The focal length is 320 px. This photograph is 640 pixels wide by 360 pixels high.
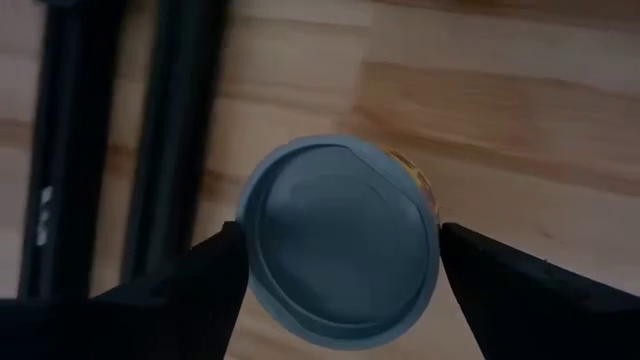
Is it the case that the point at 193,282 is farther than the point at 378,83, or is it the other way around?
the point at 378,83

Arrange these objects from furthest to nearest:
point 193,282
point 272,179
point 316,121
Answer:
point 316,121 → point 272,179 → point 193,282

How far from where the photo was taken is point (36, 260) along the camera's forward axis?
0.138 m

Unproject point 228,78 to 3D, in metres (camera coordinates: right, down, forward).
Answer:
(-0.035, -0.039, 0.121)

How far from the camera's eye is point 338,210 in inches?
3.61

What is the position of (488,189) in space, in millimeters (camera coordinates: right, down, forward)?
(54, 2, 106)

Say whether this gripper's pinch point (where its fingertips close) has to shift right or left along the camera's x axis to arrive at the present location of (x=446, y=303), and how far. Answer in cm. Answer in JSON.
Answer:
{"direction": "right", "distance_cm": 3.3}

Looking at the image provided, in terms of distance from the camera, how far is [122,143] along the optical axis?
0.447ft

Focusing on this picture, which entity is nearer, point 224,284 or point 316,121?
point 224,284

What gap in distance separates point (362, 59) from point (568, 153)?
0.071 metres

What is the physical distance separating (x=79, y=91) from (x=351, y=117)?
0.352ft

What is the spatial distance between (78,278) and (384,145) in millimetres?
145

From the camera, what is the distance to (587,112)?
9.7 centimetres

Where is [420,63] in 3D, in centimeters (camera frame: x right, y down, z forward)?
(3.2, -3.9, 10.6)

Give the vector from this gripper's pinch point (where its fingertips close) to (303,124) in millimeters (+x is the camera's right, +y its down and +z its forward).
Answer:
(-17, -40, 7)

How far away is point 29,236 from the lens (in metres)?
0.138

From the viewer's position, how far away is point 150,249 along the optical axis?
0.133 m

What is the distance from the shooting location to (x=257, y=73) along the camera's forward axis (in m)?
0.118

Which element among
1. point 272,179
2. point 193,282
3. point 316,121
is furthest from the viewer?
point 316,121

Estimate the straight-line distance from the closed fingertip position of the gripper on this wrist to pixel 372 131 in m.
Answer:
0.038

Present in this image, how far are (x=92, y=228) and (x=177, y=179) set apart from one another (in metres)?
0.052

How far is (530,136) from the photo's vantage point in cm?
10.1

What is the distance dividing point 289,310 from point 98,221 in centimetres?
10.4

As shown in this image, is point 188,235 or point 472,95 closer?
point 472,95

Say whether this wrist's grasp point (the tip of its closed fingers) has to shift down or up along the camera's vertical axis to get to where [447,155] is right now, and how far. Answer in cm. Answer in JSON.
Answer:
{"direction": "up", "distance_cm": 2.8}

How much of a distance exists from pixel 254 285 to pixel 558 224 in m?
0.097

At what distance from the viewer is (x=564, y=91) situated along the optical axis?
0.320 feet
